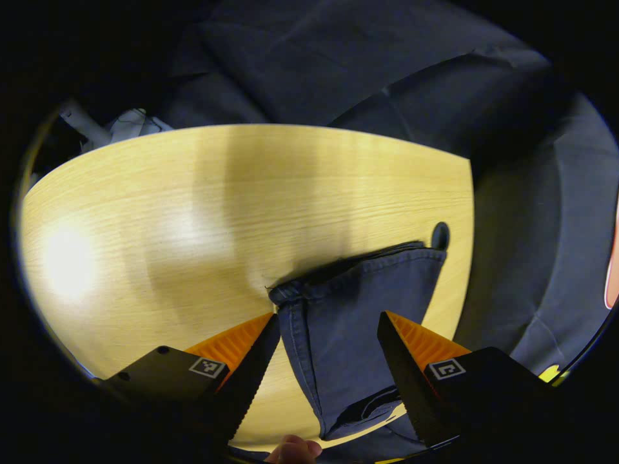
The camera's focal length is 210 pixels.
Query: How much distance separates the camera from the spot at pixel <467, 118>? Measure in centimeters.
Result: roughly 29.1 centimeters
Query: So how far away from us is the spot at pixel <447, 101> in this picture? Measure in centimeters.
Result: roughly 30.7 centimeters
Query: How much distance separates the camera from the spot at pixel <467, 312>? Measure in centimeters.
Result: roughly 36.2 centimeters
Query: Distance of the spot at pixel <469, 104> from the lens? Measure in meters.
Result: roughly 0.267 meters
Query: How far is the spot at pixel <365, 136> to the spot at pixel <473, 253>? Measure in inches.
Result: roughly 15.1 inches
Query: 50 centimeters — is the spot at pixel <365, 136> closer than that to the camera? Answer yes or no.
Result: yes
